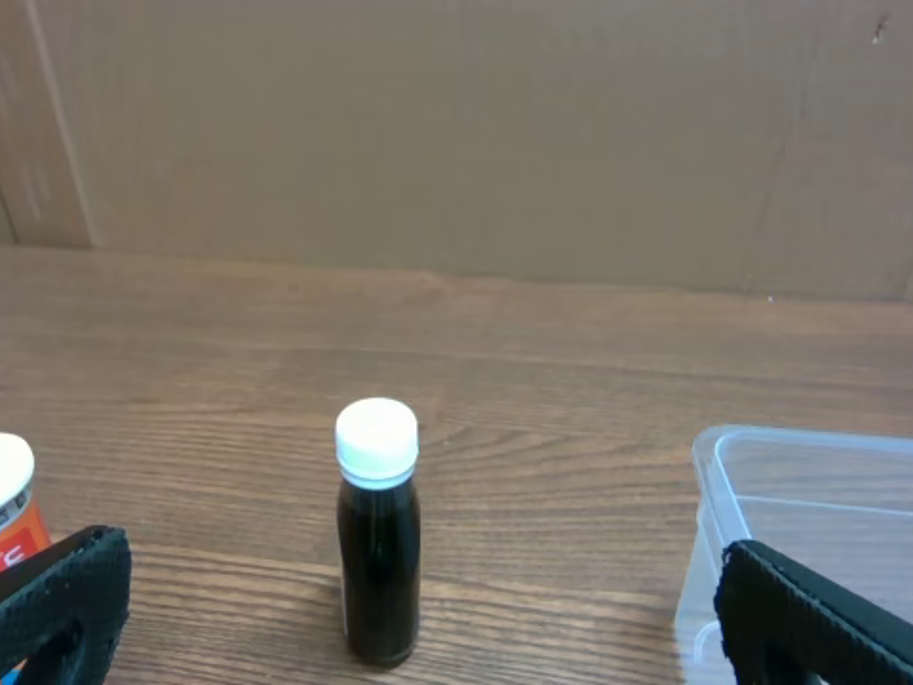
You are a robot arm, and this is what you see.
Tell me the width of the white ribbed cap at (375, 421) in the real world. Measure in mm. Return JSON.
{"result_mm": 29}
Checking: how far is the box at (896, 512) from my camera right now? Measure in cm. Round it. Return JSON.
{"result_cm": 25}
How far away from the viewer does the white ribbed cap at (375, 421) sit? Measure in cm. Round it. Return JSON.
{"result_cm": 22}
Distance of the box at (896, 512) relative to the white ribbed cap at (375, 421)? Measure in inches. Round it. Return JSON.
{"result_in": 8}
